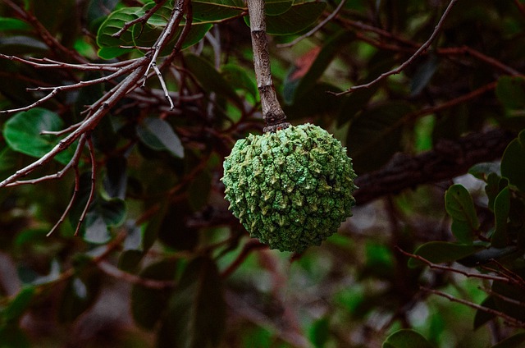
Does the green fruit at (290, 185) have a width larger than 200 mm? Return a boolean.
False

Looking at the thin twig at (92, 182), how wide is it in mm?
~3 mm

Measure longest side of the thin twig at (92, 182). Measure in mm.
~71 mm

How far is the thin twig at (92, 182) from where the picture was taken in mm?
~595 mm

